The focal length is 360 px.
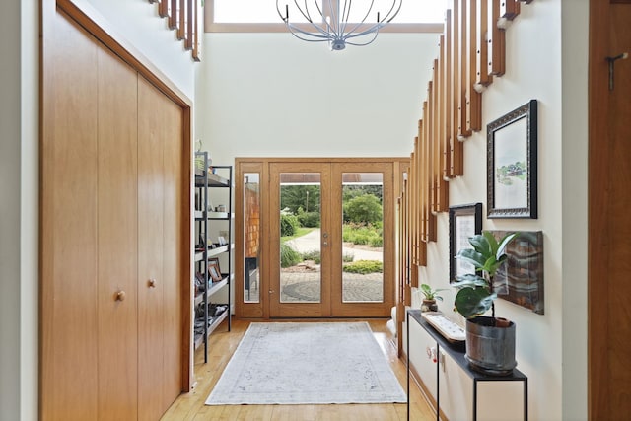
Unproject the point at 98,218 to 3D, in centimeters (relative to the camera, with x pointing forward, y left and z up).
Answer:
(158, 95, -3)

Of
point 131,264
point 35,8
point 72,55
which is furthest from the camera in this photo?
point 131,264

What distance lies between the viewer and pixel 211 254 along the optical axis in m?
3.35

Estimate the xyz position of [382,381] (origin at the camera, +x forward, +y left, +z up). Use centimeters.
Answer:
(277, -51, -130)

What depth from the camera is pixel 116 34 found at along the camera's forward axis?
165 centimetres

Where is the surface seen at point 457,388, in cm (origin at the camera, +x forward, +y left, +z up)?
(205, -80, -101)

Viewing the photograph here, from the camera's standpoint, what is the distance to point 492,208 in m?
1.73

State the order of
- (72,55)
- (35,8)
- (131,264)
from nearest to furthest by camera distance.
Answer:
(35,8) < (72,55) < (131,264)

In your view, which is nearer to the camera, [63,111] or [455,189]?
[63,111]

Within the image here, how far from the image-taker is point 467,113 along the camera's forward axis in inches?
76.9

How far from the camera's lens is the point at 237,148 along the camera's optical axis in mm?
4547

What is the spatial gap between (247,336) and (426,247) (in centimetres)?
218

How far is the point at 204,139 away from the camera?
178 inches

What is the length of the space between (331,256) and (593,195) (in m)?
3.43

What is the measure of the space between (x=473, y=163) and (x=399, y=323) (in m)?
1.85

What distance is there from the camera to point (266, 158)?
4539 mm

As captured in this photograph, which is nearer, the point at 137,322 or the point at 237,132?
the point at 137,322

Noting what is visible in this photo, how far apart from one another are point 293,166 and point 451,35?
262 centimetres

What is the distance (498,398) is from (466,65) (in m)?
1.69

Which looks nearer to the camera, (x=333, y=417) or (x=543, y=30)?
(x=543, y=30)

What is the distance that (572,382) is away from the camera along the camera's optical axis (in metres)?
1.28

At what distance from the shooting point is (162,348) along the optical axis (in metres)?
2.27

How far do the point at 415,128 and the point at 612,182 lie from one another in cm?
338
